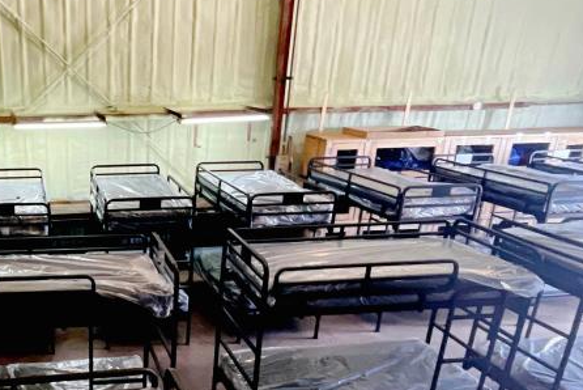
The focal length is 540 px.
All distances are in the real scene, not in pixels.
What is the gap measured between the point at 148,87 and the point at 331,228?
3.50 metres

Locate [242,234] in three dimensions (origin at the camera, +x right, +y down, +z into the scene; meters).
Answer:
(-0.47, 0.37, 4.93)

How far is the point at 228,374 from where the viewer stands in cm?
378

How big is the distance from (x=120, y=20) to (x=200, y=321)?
3.71 metres

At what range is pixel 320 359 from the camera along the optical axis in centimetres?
405

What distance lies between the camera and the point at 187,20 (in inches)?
266

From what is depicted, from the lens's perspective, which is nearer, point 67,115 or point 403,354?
point 403,354

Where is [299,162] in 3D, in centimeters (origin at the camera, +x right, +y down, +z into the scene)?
(4, -40, 771)

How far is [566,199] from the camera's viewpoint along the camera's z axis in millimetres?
5855

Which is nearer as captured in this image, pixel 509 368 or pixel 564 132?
pixel 509 368

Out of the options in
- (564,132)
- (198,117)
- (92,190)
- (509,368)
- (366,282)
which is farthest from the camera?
(564,132)

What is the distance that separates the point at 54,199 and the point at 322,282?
15.1ft

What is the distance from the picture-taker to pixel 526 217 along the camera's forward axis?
269 inches

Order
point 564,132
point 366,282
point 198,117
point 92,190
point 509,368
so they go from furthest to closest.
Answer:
point 564,132 > point 198,117 > point 92,190 > point 509,368 > point 366,282

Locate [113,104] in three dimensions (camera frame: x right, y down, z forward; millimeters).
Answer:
(-2232, -1125, 6628)

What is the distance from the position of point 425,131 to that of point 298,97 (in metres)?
1.66

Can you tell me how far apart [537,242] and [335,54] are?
4.12 meters

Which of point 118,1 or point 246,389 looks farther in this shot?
point 118,1

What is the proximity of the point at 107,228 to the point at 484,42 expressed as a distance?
19.2ft

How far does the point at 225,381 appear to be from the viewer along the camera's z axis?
3.57 m

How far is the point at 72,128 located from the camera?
6.47 metres

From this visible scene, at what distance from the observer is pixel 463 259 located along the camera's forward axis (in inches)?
152

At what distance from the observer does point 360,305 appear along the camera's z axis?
3385 mm
